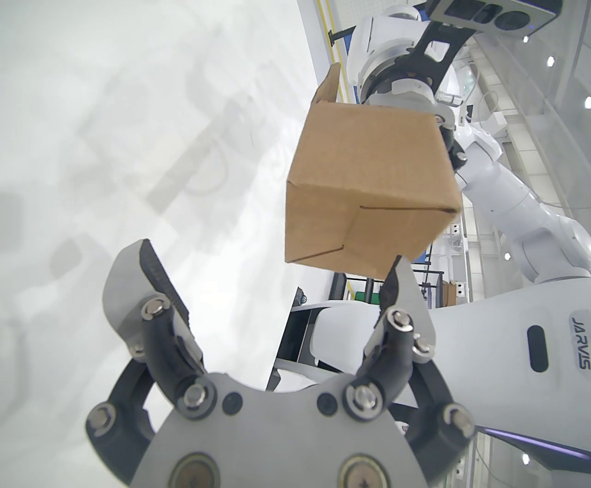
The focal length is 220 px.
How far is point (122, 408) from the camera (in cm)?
6.5
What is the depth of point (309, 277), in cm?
202.9
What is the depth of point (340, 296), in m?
2.614
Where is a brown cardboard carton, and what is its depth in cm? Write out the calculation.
Position in the image: (372, 188)
Edge pixels: (294, 156), (460, 209)
Span in pixels = √((460 − 294)² + (209 − 156)²) = 174 px
Real span ≈ 7.8 cm
Depth = focal length × real span ÷ span in pixels = 220 × 7.8 ÷ 174 = 9.9 cm
